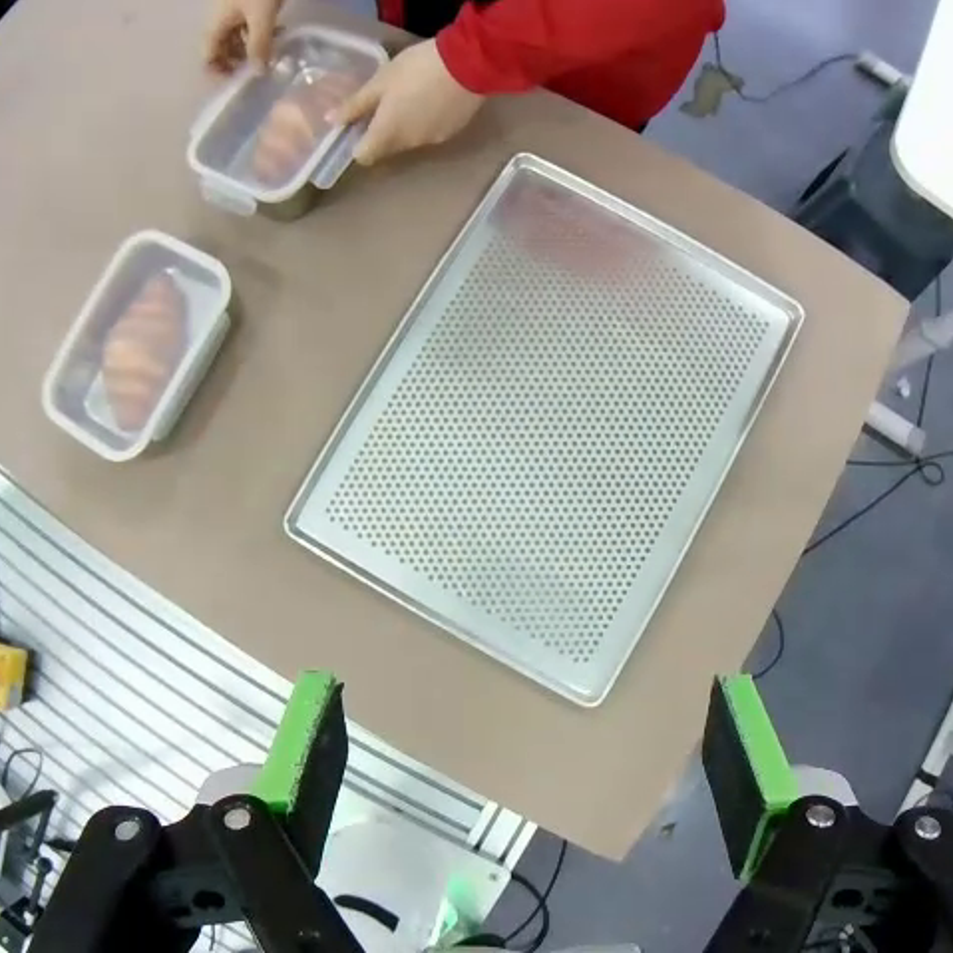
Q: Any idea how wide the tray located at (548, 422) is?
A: Close to 311 mm.
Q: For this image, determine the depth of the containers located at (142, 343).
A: Looks like 574 mm.
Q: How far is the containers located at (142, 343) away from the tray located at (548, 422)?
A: I'd say 371 mm.
